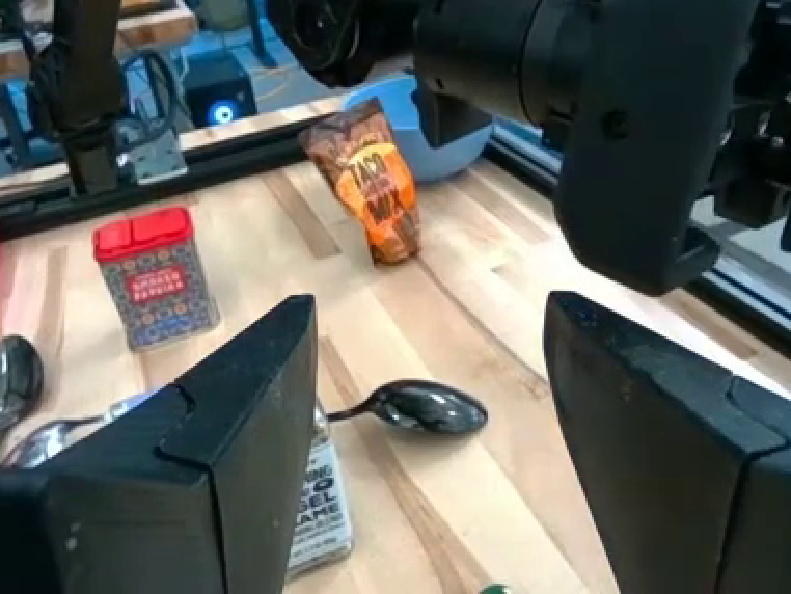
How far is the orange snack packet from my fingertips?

Approx. 41 cm

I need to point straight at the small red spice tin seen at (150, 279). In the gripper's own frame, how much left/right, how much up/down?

Left by 17 cm, down by 15 cm

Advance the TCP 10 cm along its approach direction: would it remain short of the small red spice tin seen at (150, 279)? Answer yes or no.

Yes

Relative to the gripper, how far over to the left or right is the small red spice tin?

Left by 17 cm

